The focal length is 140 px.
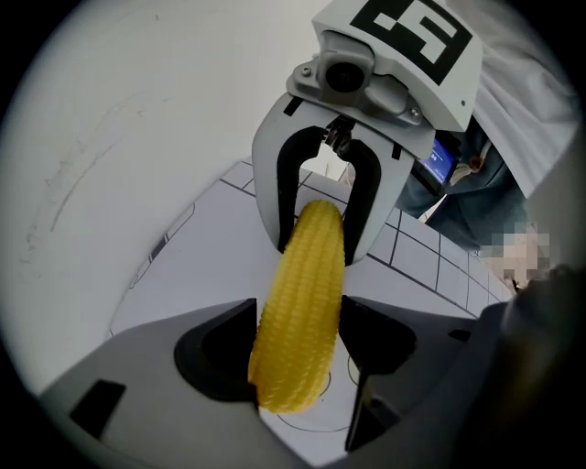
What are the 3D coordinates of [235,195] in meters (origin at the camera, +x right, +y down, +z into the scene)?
(-0.076, -0.048, 0.168)

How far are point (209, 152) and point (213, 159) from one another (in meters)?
0.013

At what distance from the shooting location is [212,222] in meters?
0.150

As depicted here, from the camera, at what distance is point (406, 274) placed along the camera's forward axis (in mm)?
114

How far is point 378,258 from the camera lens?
12.3cm

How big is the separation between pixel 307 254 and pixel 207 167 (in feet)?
0.609

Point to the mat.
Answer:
[311,423]

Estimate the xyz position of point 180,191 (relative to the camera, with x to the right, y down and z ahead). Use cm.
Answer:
(-14.8, -5.3, 14.7)

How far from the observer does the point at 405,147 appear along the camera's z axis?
0.066m

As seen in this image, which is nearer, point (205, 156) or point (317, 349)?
point (317, 349)

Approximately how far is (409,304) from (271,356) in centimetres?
13.0

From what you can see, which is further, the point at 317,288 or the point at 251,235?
the point at 251,235

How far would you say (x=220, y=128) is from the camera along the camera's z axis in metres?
0.150

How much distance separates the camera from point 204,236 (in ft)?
0.462

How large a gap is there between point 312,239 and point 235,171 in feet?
0.566

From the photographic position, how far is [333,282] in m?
0.079

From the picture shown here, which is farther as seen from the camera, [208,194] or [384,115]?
[208,194]

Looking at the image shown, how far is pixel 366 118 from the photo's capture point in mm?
64
